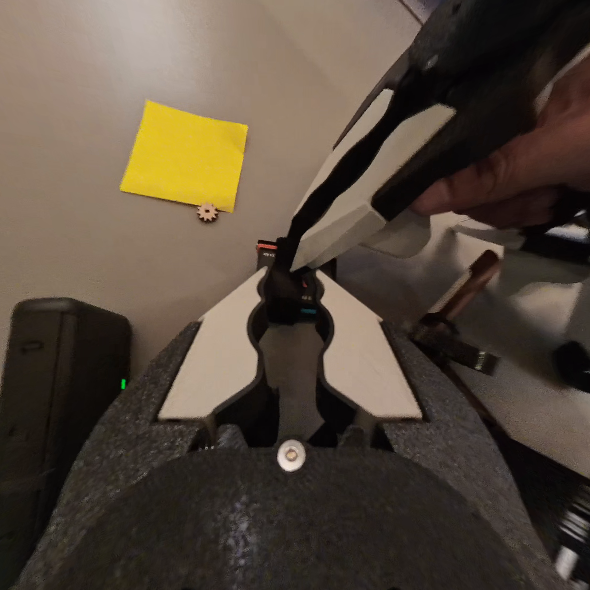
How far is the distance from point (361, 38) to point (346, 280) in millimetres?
269

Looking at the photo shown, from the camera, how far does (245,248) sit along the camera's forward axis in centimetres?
18.1

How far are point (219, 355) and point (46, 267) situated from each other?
5.96 inches

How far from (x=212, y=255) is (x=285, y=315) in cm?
6.8

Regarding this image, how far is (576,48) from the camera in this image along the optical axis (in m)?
0.07

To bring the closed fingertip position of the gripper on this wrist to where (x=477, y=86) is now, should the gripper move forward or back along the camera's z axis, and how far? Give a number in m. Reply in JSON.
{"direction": "back", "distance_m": 0.070}

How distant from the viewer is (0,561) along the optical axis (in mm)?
78

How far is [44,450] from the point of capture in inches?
3.42

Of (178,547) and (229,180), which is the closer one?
(178,547)

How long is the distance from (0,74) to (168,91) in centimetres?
10.7

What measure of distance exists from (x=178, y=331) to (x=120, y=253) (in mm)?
64

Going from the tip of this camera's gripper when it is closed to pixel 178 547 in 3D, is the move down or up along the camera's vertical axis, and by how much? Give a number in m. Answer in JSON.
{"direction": "down", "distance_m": 0.055}

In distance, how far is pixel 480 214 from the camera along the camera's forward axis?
0.15m

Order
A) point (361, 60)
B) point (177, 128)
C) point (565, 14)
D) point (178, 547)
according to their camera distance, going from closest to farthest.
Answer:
point (178, 547) < point (565, 14) < point (177, 128) < point (361, 60)

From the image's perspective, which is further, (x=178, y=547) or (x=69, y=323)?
(x=69, y=323)

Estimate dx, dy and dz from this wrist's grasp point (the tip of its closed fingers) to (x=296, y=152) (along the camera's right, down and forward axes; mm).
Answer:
(1, -107, 58)

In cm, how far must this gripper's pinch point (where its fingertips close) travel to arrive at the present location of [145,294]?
9.8

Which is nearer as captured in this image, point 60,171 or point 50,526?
point 50,526

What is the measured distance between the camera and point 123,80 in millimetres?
191

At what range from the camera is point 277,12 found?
24.3 centimetres

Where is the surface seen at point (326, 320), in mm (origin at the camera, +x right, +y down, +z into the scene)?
(13, 11, 100)

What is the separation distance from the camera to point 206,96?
0.667 feet

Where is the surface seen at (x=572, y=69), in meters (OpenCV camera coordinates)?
(0.104, -0.085, 0.093)

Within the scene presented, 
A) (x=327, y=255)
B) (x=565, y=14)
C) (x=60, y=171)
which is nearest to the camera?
(x=565, y=14)

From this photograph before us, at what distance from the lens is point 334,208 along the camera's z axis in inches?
4.85

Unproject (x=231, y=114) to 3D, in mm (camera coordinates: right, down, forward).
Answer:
(-53, -150, 205)

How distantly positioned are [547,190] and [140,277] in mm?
237
